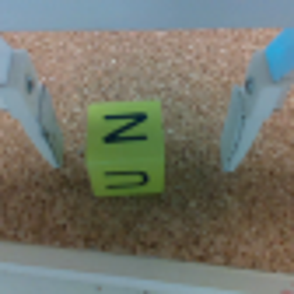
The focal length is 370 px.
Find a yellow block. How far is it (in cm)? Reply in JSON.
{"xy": [124, 152], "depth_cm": 15.1}
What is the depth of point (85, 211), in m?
0.186
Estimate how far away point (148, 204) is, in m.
0.187
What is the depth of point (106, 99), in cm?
22.6
